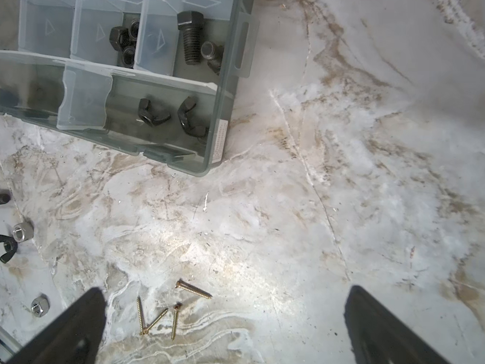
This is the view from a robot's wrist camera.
To line the silver nut located at 23,230 up vertically with the bolt located at 191,19 in the picture, must the silver nut located at 23,230 slide to the left?
A: no
B: yes
A: no
If a strip of tape covers one side edge of the picture far enough to hide the silver nut located at 23,230 but not the screw located at 181,283, which edge is it on: right or left?
A: left
B: right
A: left
Swiping the screw located at 181,283 toward the gripper: left or right, from the camera's view?
A: right
B: left
A: right
